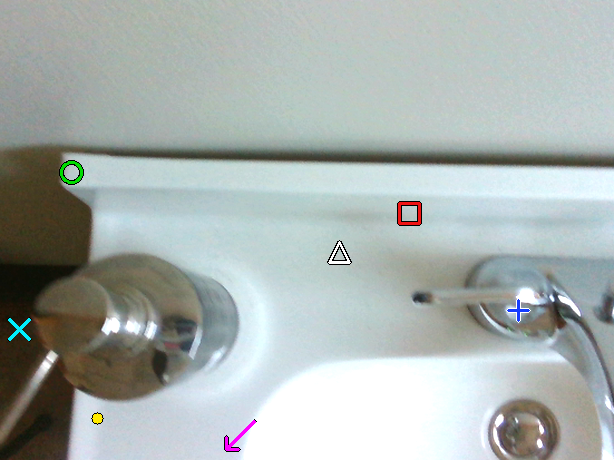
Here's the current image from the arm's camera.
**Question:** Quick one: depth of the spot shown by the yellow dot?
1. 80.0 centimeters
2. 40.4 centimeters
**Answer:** 2.

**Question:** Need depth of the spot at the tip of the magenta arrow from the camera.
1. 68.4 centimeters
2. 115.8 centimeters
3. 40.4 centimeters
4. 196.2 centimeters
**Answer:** 3.

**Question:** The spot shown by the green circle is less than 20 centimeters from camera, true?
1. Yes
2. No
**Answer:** 2.

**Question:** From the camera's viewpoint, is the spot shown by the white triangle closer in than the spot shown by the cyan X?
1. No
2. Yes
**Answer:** 2.

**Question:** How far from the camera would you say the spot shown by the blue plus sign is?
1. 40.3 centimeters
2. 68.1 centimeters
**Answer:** 1.

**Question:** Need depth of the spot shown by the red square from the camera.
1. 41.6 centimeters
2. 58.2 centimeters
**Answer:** 1.

